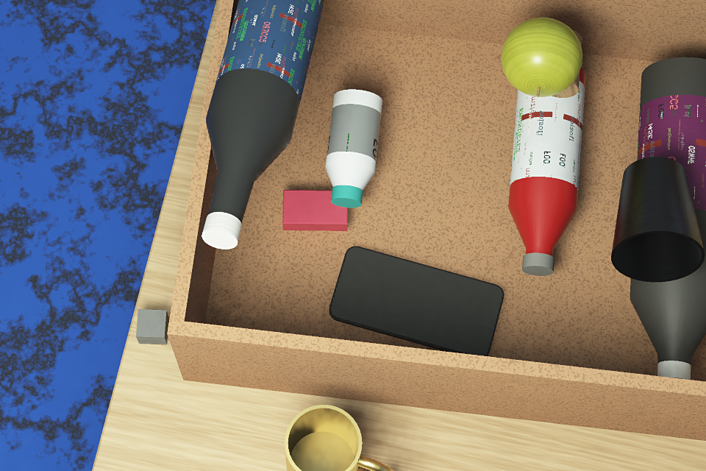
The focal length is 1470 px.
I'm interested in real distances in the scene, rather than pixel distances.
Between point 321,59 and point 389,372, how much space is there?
0.38 meters

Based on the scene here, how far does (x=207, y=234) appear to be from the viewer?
3.981ft

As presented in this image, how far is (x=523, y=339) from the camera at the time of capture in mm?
1418

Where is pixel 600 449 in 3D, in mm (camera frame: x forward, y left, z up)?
(1389, -233, -201)

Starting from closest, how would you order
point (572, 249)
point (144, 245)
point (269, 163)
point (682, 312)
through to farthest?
point (269, 163) < point (682, 312) < point (572, 249) < point (144, 245)

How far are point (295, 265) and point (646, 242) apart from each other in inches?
13.25

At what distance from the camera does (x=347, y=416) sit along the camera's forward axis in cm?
128.3

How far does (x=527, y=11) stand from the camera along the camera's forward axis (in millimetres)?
1446

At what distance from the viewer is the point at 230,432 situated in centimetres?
138.4

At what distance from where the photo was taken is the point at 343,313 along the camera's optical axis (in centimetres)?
141.3

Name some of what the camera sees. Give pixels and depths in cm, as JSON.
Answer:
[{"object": "phone", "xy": [416, 302], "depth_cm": 141.9}, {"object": "bottle", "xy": [545, 173], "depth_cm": 140.3}]

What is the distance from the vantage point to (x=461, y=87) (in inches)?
59.14

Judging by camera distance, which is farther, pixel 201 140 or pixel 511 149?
pixel 511 149

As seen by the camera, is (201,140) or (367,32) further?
(367,32)

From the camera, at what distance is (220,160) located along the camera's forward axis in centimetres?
124.5

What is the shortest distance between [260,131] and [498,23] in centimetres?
34.5

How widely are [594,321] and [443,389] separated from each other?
0.20m

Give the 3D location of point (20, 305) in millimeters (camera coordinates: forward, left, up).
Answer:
(2386, 538, -114)
